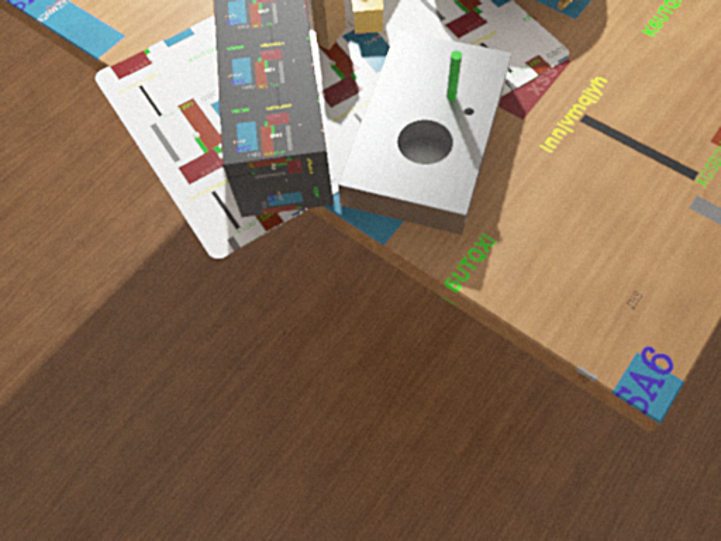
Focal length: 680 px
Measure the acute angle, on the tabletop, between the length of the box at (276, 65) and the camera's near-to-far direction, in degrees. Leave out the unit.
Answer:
4
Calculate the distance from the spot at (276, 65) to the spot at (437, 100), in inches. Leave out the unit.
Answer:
5.9
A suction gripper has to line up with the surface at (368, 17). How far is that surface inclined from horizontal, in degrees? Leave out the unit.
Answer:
89
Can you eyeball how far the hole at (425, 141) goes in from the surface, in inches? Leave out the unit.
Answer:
1.0
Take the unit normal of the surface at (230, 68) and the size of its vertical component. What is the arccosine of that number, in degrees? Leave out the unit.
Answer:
0
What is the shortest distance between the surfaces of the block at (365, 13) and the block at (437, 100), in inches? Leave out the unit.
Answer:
1.4
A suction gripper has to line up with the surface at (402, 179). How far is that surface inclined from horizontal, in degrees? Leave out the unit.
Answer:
0
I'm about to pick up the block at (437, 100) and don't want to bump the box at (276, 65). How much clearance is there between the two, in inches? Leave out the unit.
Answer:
0.2
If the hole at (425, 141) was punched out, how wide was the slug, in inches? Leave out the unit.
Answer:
2.0
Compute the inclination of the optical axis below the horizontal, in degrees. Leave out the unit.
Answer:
63
